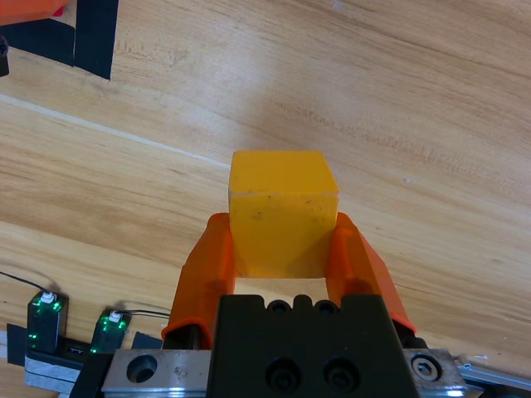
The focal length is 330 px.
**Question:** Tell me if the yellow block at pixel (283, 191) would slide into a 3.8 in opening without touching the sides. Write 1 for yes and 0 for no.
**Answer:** 1

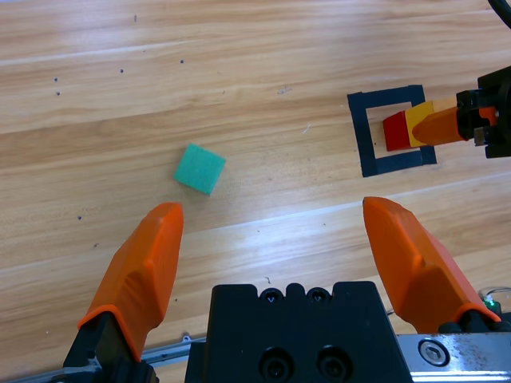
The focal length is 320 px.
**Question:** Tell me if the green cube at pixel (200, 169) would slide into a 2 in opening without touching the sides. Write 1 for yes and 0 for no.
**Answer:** 1

